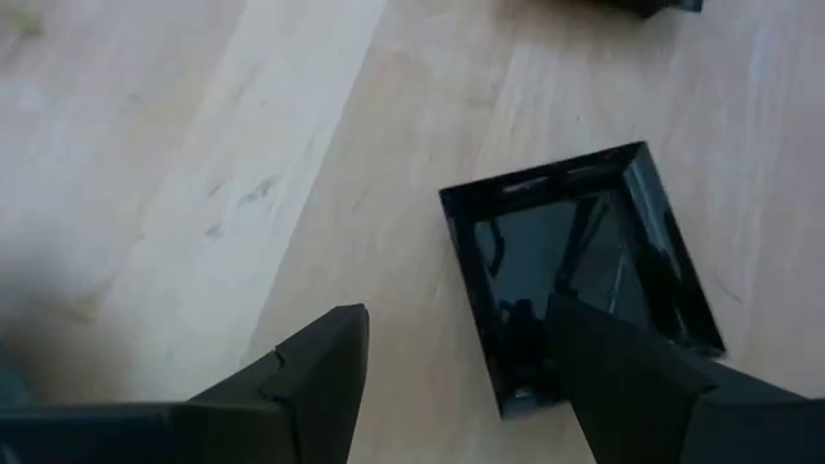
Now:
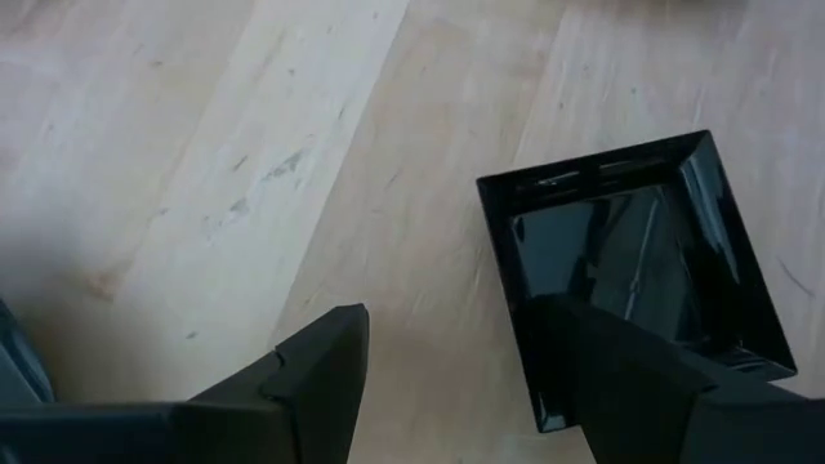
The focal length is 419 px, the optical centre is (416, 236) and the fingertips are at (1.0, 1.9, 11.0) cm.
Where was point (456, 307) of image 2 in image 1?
[421, 312]
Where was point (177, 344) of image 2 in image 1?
[155, 362]
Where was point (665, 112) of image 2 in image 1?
[607, 137]
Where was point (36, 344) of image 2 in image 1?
[20, 367]
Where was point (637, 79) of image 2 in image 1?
[581, 108]
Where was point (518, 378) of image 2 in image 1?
[481, 373]
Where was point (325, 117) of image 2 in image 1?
[295, 146]
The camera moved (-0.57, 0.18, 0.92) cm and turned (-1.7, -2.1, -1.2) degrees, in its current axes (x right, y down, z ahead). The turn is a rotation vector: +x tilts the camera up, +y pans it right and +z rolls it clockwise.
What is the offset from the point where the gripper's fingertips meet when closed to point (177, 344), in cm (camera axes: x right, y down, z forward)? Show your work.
Match in image 1: (155, 362)
Lens distortion: small
Without the rotation = (155, 362) rotated by (1.7, 2.1, 1.2) degrees = (175, 341)
Disparity in y = 341 - 344 = -3 px, too small to triangulate
Depth by eye ≈ 11.2 cm
Right of the camera = (x - centre x) × depth / focal length = (177 - 416) × 11.2 / 419 = -6.4 cm
Down from the camera = (y - centre y) × depth / focal length = (344 - 236) × 11.2 / 419 = 2.9 cm
From the fingertips = (right, down, depth) - fingertips = (-6.4, 2.9, 11.2) - (1.0, 1.9, 11.0) = (-7.4, 1.0, 0.2) cm
Would the fingertips close on that exact spot? no
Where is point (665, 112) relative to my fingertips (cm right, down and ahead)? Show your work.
Match in image 1: (607, 137)
Lens distortion: small
Without the rotation = (607, 137) rotated by (1.7, 2.1, 1.2) degrees = (630, 126)
Disparity in x = 630 - 665 = -35 px
Pixels from centre = 630 - 416 = 214 px
Depth = (focal length × move right - pixels from centre × move ahead) / disparity = (419 × (-0.57) - 214 × 0.92) / (-35) = (-238.83 - 196.88) / (-35) = -435.71 / (-35) = 12.4 cm
Right of the camera = (x - centre x) × depth / focal length = (665 - 416) × 12.4 / 419 = 7.4 cm
Down from the camera = (y - centre y) × depth / focal length = (112 - 236) × 12.4 / 419 = -3.7 cm
From the fingertips = (right, down, depth) - fingertips = (7.4, -3.7, 12.4) - (1.0, 1.9, 11.0) = (6.4, -5.6, 1.4) cm
Would the fingertips close on that exact spot? no
